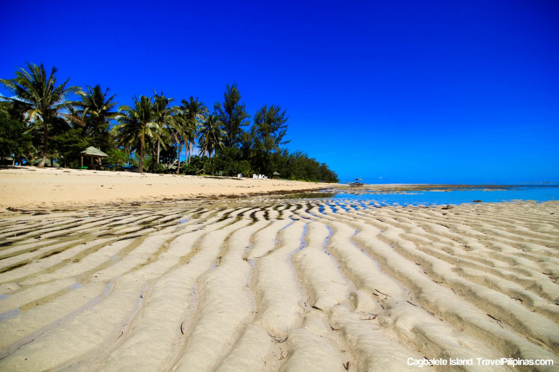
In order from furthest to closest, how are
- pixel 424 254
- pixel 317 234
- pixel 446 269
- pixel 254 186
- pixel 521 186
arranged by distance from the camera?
pixel 521 186 > pixel 254 186 > pixel 317 234 > pixel 424 254 > pixel 446 269

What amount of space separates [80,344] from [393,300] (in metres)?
2.09

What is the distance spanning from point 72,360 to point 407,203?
10389 mm

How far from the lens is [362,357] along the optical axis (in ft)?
4.18

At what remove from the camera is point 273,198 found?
1234cm

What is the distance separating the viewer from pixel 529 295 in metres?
1.87

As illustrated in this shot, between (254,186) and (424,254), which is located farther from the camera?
(254,186)

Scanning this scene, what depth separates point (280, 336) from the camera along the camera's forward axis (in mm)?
1446

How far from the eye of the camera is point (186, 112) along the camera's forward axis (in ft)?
112

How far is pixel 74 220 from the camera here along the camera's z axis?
4.81 meters

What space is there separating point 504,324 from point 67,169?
21266 millimetres

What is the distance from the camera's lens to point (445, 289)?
2.06 metres

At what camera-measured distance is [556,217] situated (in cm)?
540

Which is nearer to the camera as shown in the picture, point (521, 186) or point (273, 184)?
point (273, 184)

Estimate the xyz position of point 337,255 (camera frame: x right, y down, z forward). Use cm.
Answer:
(73, 89, 303)

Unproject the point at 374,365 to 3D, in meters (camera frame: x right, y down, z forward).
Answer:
(0.48, 0.91, 1.21)

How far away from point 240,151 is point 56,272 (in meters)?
33.4

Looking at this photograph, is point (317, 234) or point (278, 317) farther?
point (317, 234)

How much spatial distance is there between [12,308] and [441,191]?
25.3 metres

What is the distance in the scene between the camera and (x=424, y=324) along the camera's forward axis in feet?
5.03

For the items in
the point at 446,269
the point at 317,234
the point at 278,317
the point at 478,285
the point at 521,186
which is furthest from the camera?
the point at 521,186

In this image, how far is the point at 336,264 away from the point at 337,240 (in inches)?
37.8

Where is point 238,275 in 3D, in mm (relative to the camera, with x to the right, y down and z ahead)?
(-410, 887, 2365)
